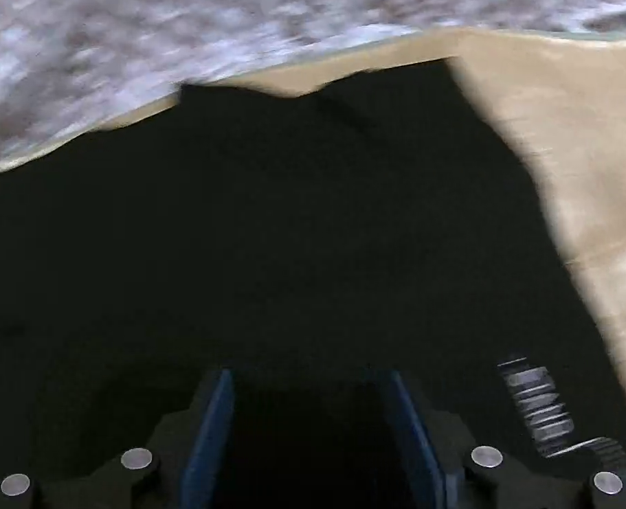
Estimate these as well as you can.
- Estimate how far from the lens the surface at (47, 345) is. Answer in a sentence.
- It's roughly 6.9 inches from the lens.
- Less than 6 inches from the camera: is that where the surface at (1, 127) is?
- Nope
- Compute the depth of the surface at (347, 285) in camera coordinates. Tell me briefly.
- Roughly 6.5 inches.
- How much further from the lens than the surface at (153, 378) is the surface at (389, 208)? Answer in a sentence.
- It's 1.4 inches deeper.
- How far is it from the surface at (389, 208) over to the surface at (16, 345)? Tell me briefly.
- approx 8.0 inches
